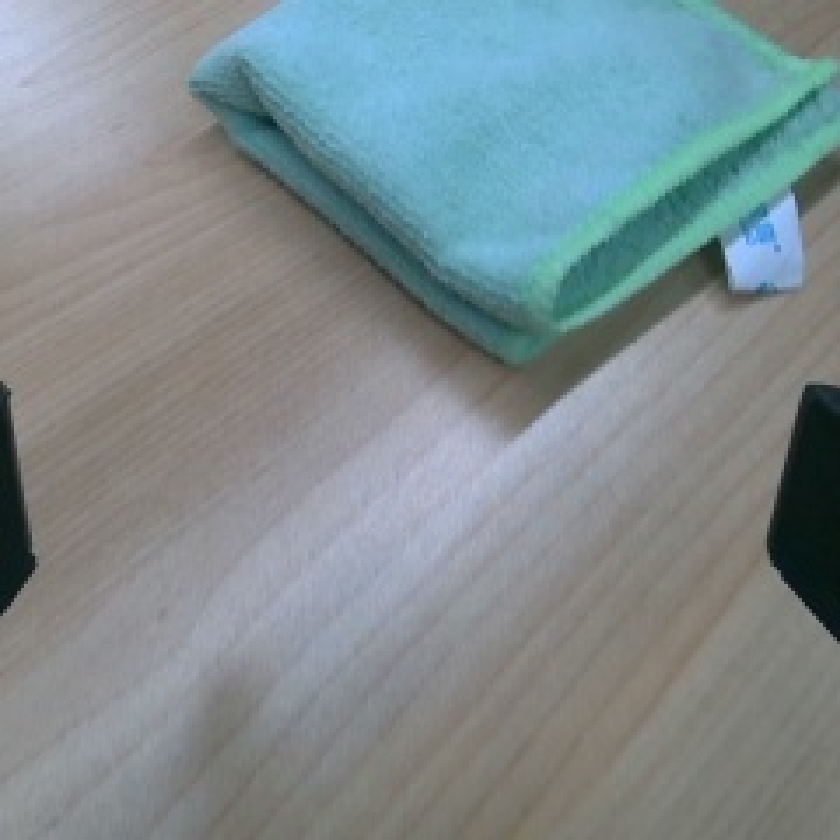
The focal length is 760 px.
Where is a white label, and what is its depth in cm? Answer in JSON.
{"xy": [764, 239], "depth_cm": 17.8}
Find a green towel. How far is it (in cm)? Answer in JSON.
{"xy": [526, 141], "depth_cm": 17.3}
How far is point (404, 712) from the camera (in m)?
0.141
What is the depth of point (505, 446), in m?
0.165
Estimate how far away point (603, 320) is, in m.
0.179
